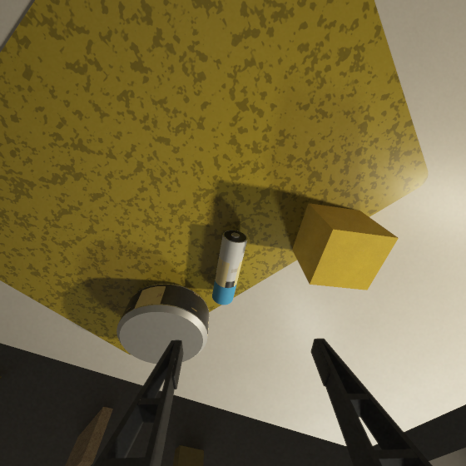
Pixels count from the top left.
Operator: Before grasping the block at pixel x=341, y=247, what lateral and vertical alignment move is needed? A rough figure will do.
Robot: right 69 millimeters, up 12 millimeters
Operator: Say whether the can at pixel x=164, y=322 is left of the gripper. Return a boolean.
Robot: true
Operator: Relative to the gripper, how far over to the left or right is the battery at pixel x=229, y=266? A rough figure will do.
Robot: left 7 millimeters
Operator: Where's the point at x=80, y=238 relative to the claw, left or right?
Robot: left
